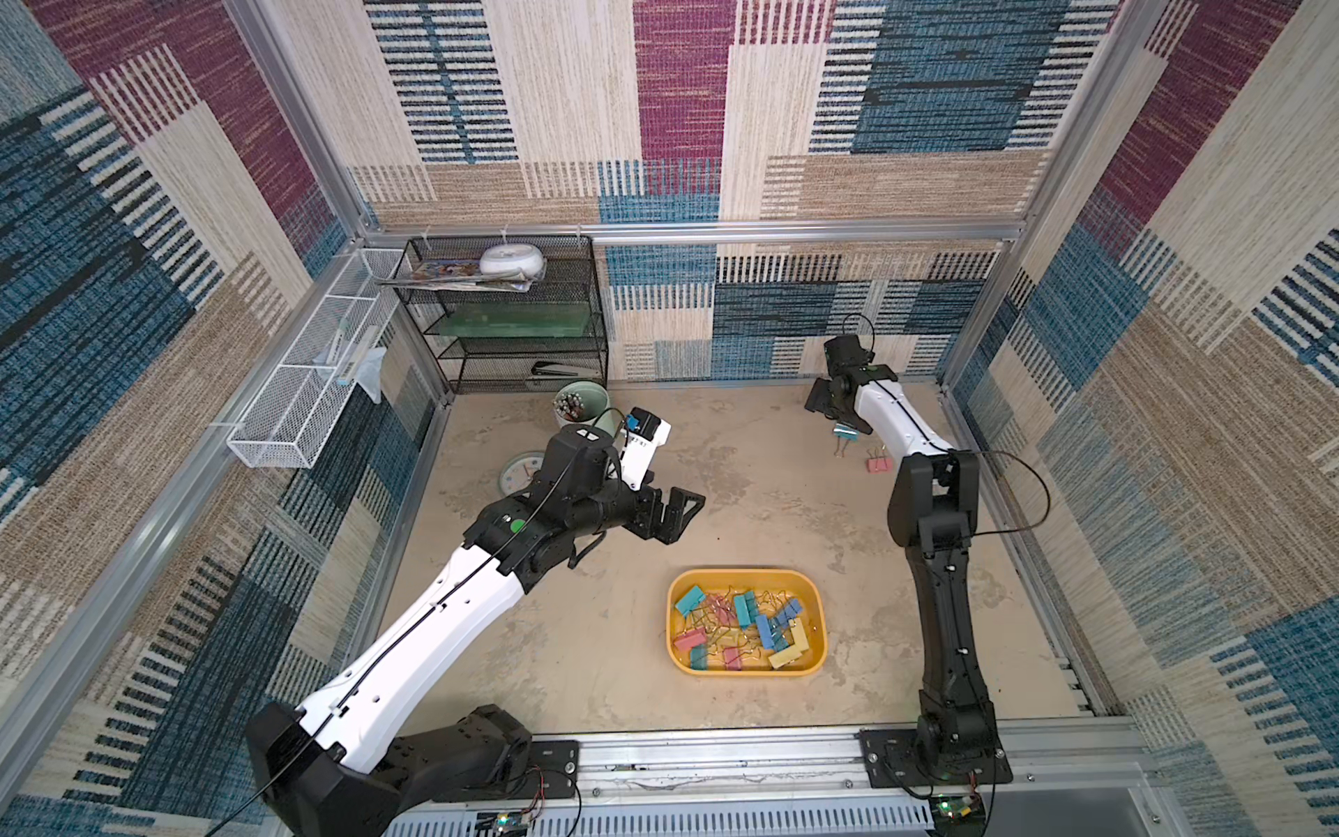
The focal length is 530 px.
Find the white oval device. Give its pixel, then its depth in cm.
(505, 260), 90.5 cm
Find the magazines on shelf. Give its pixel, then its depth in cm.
(427, 273), 92.7 cm
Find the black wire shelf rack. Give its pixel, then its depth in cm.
(500, 313), 101.1 cm
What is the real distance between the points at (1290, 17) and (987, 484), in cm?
77.3
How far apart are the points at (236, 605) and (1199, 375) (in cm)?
126.6
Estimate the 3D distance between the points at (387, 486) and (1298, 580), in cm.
132.6
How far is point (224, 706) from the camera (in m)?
0.662
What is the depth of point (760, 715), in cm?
79.7
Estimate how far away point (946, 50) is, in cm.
75.9
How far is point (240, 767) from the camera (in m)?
0.683
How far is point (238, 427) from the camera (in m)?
0.645
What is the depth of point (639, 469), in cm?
62.7
